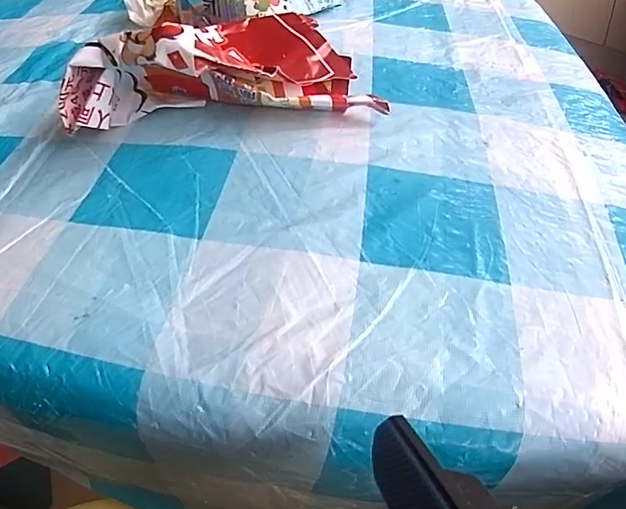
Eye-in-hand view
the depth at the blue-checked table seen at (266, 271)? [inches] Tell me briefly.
Somewhere near 6.5 inches.
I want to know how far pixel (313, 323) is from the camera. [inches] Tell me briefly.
The camera is 6.0 inches from pixel (313, 323).
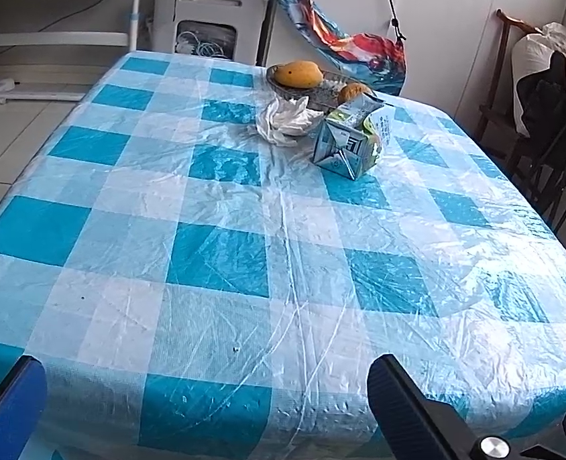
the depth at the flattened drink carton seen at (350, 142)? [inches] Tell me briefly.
Somewhere near 12.9 inches.
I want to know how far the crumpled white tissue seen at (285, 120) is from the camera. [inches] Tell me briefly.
The camera is 14.1 inches from the crumpled white tissue seen at (285, 120).
